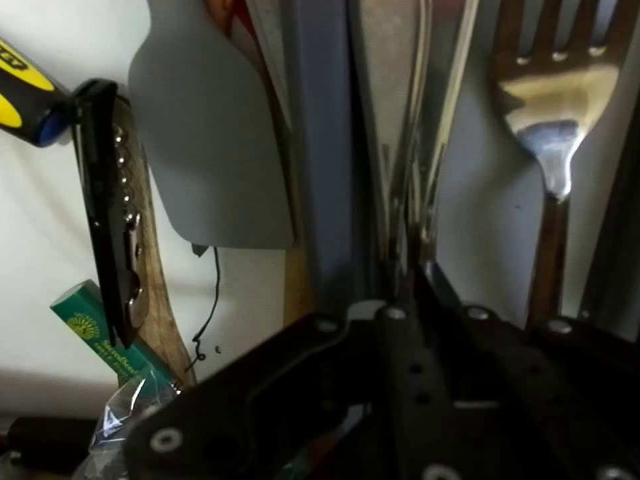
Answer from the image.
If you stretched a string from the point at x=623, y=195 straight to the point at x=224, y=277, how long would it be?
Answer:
170 mm
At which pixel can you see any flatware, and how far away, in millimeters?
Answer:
x=417, y=179, 168 mm
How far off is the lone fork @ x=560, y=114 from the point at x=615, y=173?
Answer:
35 mm
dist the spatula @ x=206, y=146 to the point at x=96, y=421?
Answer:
223 mm
